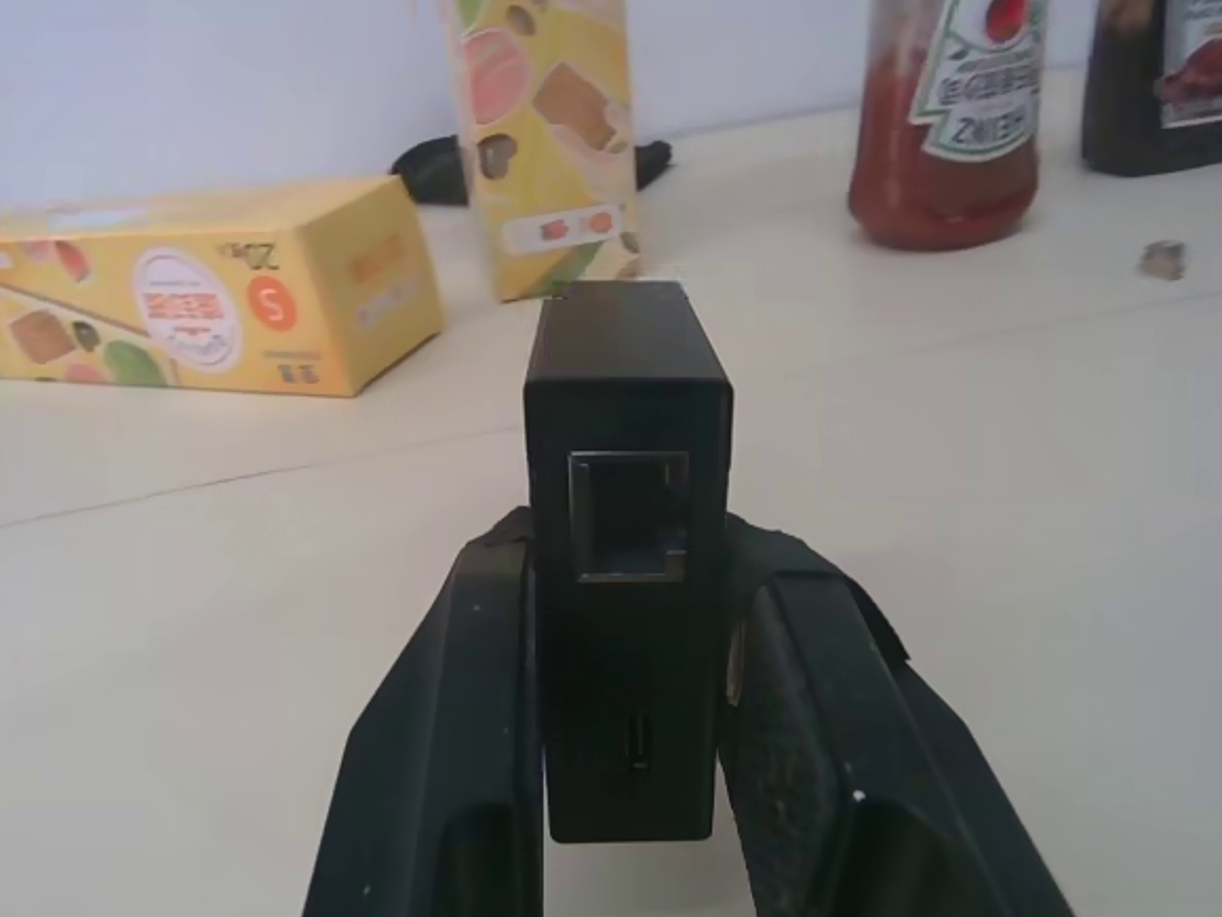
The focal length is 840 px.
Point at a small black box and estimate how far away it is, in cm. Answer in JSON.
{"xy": [628, 403], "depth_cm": 7.6}
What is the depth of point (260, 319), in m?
0.275
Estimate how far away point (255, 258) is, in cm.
26.0
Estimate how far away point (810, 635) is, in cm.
6.8
